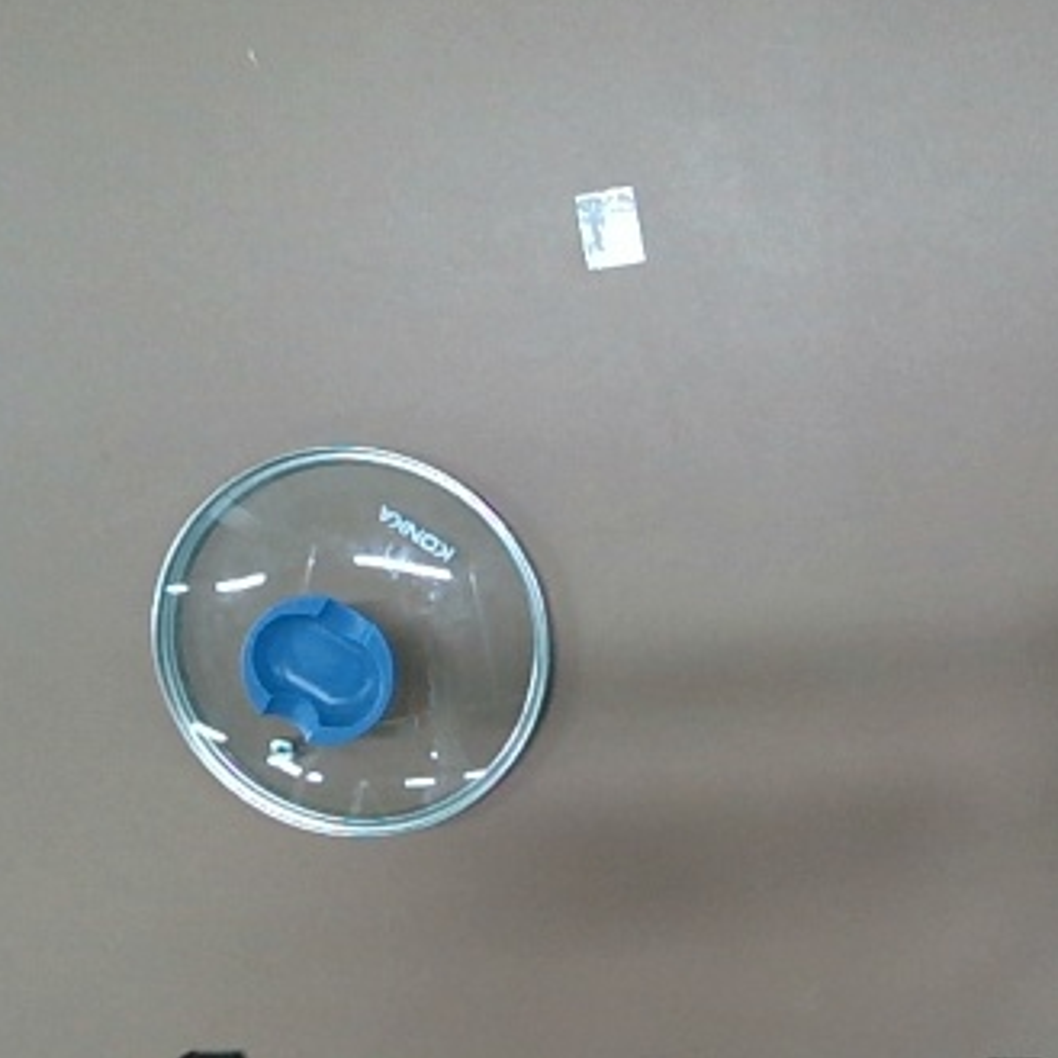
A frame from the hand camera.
Along the camera's viewing axis, the lid is 49.0 centimeters out.
The lid measures 17.2 centimeters across.
